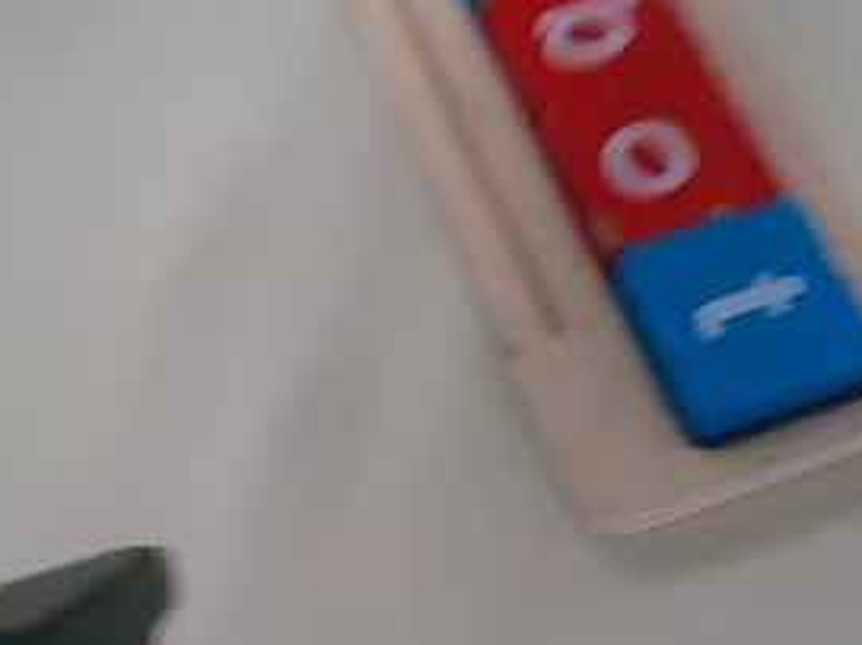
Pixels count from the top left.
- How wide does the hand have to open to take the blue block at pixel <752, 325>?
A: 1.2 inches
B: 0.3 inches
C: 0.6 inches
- A
